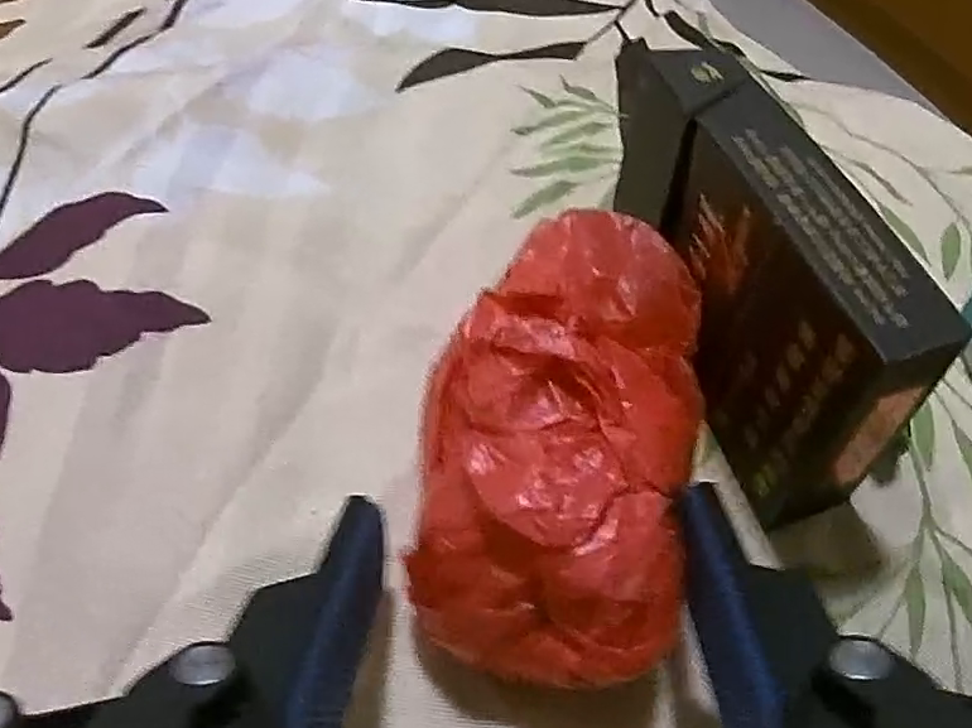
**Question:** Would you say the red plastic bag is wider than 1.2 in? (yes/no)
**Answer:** Yes

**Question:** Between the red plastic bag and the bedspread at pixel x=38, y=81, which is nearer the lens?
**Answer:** red plastic bag

